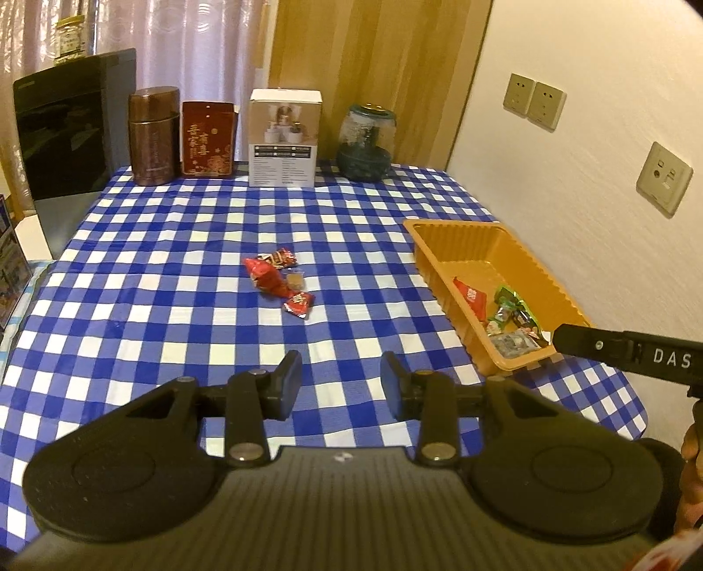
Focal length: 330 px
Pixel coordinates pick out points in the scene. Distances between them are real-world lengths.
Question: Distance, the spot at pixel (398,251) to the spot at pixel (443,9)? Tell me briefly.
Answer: Approximately 613 millimeters.

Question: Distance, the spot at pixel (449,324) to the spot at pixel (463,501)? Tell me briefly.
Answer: Approximately 395 millimeters.

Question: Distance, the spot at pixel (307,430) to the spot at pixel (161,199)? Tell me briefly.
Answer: Approximately 497 millimeters.

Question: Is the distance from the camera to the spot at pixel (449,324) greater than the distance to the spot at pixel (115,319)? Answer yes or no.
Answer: Yes.

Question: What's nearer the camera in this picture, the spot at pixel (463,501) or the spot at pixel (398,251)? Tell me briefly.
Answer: Should be the spot at pixel (463,501).

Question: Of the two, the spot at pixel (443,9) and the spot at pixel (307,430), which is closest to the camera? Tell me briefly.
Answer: It's the spot at pixel (307,430).

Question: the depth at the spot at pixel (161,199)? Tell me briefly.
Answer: 542 millimeters.

